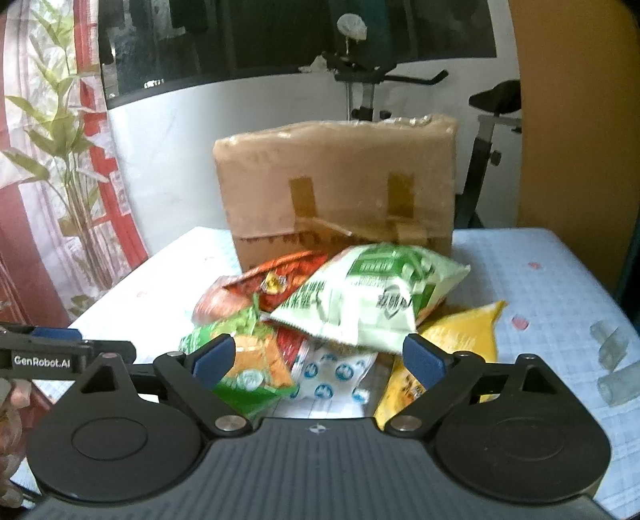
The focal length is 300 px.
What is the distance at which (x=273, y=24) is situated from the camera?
50.16 inches

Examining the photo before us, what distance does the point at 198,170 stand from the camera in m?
1.229

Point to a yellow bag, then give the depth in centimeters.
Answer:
(459, 341), 21.3 centimeters

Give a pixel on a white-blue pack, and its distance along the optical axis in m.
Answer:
(336, 377), 0.258 m

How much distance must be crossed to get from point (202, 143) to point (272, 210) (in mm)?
1074

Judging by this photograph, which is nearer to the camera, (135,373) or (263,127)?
(135,373)

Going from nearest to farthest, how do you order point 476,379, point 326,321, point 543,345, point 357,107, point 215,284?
point 476,379 < point 326,321 < point 543,345 < point 215,284 < point 357,107

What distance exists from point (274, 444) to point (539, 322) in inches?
15.03

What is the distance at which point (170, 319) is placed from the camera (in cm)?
42.1

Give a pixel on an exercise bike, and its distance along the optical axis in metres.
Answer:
(492, 119), 0.794 metres

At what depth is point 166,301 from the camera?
1.543 ft

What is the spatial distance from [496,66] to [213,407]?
4.573ft

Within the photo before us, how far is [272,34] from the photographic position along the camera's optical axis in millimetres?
1293

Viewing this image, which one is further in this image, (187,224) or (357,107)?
(357,107)

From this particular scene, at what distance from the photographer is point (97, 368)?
6.7 centimetres

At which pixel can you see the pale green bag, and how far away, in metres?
(369, 305), 0.209 metres

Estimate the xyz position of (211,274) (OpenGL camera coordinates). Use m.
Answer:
(-0.202, -0.018, -0.537)

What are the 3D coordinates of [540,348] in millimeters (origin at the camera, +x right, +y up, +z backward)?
(254, -96, -263)

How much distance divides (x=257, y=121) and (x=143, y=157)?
22.80 inches

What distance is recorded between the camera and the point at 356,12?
1.355 m

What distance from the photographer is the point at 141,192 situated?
1.091 m
